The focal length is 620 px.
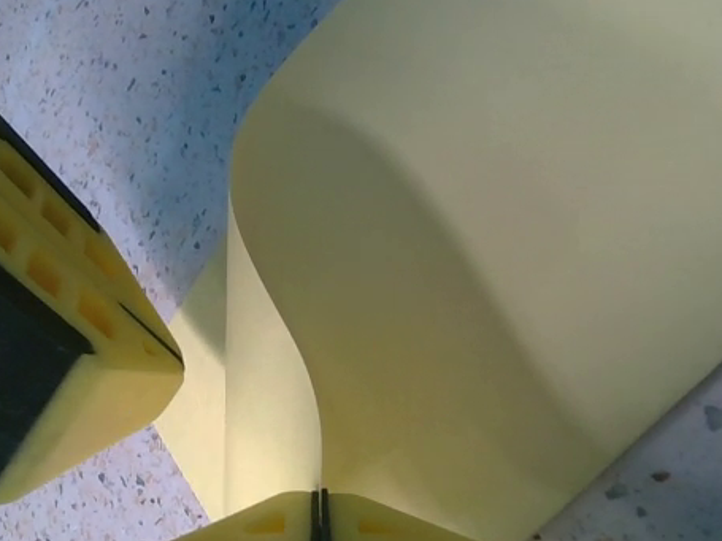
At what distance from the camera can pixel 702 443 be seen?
9.3 cm

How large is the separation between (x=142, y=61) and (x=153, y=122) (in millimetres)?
21

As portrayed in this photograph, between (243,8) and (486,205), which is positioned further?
(243,8)

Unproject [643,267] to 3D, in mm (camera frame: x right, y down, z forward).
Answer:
(44, 0, 100)

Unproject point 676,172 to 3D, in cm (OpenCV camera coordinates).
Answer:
(4.8, -1.5, 9.9)

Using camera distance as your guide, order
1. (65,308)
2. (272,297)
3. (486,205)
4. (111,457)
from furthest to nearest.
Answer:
(111,457), (272,297), (486,205), (65,308)

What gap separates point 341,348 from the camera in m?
0.13

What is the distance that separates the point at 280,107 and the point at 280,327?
52 mm

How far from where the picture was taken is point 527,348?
108 millimetres

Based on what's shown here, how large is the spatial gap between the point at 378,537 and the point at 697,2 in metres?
0.09

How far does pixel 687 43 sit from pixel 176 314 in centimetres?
12.4

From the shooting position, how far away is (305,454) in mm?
129

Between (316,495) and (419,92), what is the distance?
3.16 inches

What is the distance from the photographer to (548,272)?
107 millimetres

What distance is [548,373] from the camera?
0.346ft

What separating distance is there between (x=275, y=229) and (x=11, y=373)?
6.9 centimetres

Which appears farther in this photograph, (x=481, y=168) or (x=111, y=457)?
(x=111, y=457)

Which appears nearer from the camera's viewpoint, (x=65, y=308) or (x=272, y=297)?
(x=65, y=308)

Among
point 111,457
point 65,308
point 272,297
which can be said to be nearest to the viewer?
point 65,308

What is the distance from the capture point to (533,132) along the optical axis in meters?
0.11

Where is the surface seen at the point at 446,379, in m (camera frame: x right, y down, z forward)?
(0.015, 0.020, 0.115)

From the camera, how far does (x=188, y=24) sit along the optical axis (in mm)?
170

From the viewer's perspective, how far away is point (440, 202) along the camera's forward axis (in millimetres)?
120
